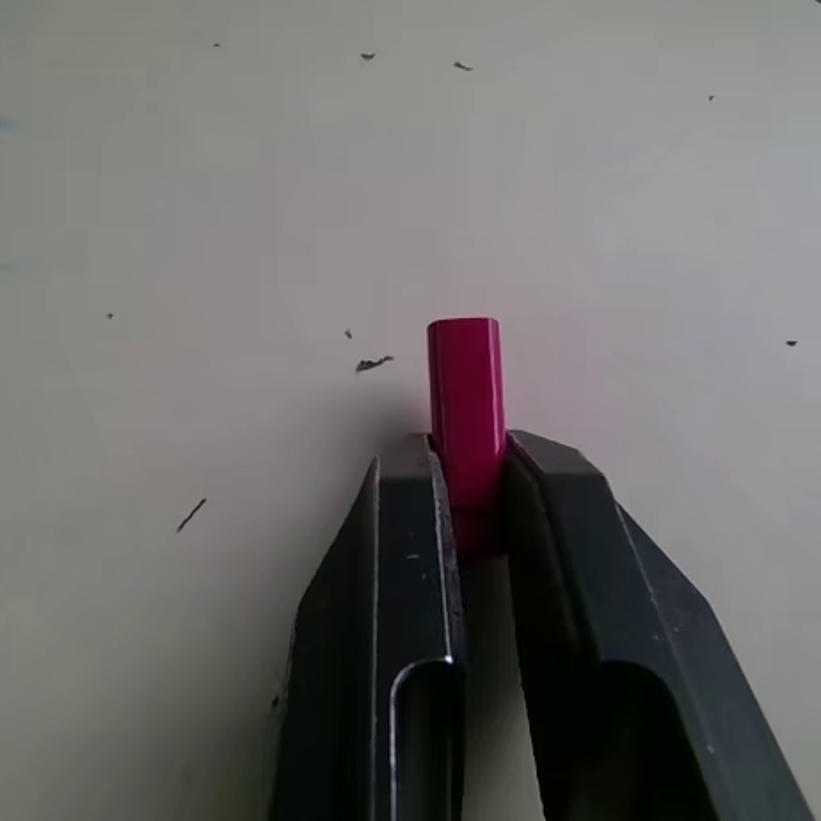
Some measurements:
Q1. Ignore everything else; how wide is the cap?
A1. 1.0 cm

Q2. Actual length of the cap, please.
A2. 3.3 cm

Q3. What's the z-distance of the cap from the camera?
A3. 9.6 cm

